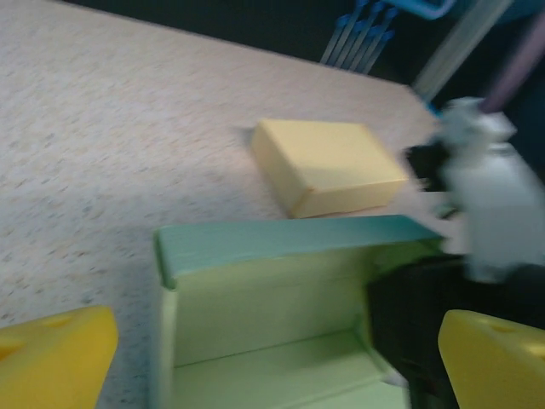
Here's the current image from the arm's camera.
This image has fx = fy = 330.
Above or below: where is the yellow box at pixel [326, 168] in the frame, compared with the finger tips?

above

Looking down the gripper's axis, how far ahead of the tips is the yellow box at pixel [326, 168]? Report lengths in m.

approximately 0.241 m

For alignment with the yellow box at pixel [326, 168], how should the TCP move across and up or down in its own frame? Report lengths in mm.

right 47 mm and down 44 mm

